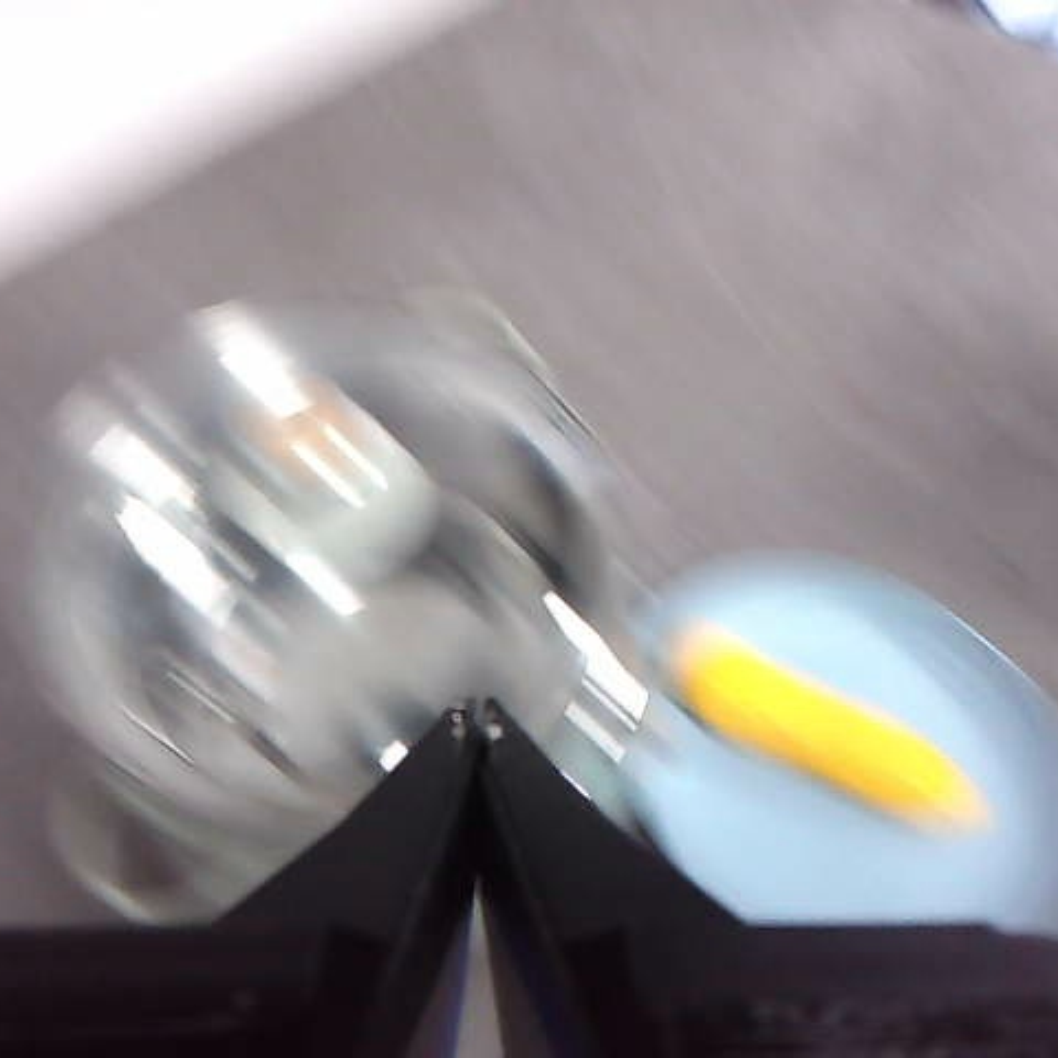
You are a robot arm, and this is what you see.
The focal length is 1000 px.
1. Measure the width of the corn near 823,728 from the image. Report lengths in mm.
43
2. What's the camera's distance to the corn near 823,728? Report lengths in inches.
18.2
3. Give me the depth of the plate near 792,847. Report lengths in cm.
45.3
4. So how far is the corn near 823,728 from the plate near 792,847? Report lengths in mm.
55
